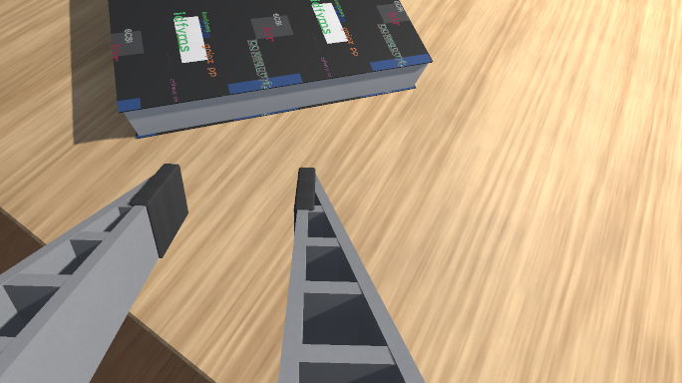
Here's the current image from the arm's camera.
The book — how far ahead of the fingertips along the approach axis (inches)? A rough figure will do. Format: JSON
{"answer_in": 7}
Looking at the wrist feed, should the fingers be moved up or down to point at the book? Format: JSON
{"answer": "up"}
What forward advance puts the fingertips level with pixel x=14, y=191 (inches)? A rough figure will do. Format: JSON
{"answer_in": 3}
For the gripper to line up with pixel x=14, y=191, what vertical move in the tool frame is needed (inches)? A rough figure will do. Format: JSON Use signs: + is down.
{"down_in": 2}
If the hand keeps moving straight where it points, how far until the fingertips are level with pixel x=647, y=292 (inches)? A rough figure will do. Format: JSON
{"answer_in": 3}
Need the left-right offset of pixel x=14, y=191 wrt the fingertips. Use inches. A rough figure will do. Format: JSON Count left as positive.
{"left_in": 6}
